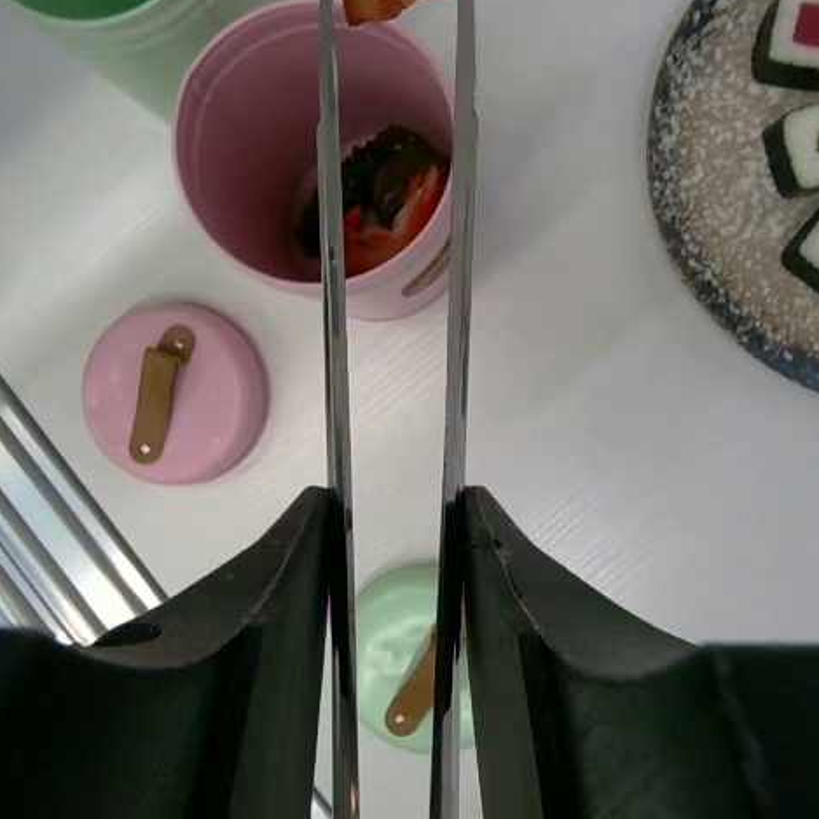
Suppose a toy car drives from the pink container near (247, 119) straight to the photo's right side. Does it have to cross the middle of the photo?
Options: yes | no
yes
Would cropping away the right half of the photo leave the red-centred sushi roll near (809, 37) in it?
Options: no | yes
no
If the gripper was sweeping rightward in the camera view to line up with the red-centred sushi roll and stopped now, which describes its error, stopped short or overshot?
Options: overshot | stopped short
stopped short
